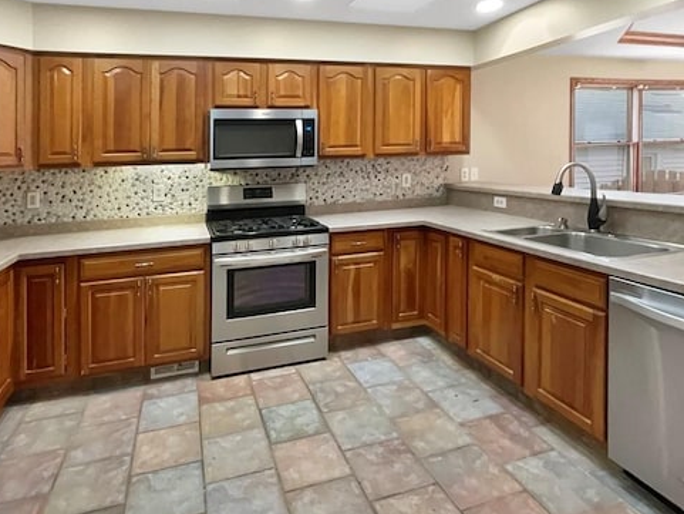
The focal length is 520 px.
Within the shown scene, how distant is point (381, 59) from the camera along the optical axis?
3889mm

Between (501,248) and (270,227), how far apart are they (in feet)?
4.88

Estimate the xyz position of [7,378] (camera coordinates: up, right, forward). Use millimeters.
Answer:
(-649, -1795, 2717)

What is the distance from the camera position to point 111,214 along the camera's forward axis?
3.53 meters

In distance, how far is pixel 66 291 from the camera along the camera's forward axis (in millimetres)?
2907

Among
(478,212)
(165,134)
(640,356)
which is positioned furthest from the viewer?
(478,212)

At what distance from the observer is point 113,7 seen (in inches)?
124

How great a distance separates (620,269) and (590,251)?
102 cm

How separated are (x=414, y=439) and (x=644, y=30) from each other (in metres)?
4.09

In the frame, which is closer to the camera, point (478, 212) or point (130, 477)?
point (130, 477)

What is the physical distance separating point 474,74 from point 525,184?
1081mm

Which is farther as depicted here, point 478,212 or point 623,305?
point 478,212

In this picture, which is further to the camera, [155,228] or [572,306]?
[155,228]

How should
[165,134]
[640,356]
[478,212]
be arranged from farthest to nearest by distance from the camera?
[478,212], [165,134], [640,356]

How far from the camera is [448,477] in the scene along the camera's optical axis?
2.27m

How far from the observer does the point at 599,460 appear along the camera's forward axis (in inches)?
94.4

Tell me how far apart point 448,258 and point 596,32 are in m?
1.58

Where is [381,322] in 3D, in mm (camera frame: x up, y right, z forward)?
(-478, 288, 3813)

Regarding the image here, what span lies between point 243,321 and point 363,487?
4.77 ft

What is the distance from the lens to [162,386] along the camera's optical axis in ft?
10.5

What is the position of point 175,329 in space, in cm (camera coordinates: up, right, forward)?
(-45, -104, 320)

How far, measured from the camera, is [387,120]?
3943 millimetres

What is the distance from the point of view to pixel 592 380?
7.71 ft
